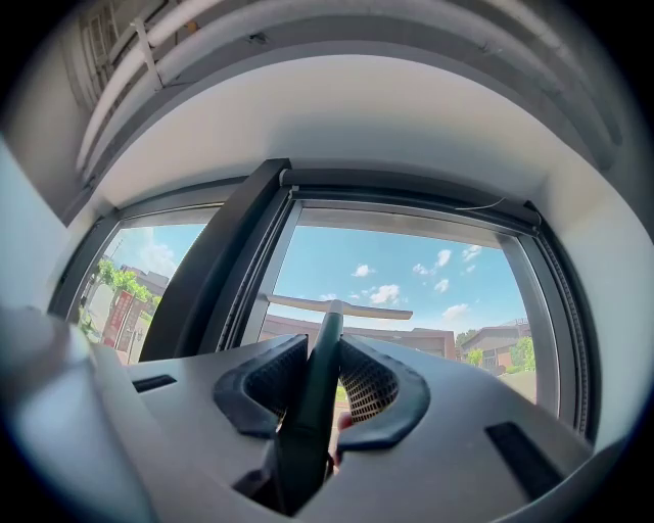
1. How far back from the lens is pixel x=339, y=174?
32.8 centimetres
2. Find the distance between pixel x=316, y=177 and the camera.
33.5 centimetres
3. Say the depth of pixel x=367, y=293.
28.4 centimetres
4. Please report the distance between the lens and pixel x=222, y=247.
21.7 centimetres
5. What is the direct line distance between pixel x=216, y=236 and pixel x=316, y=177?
24.7 centimetres
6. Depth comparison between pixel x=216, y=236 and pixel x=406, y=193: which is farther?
Pixel x=406, y=193
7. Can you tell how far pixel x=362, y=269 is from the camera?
31.0 centimetres
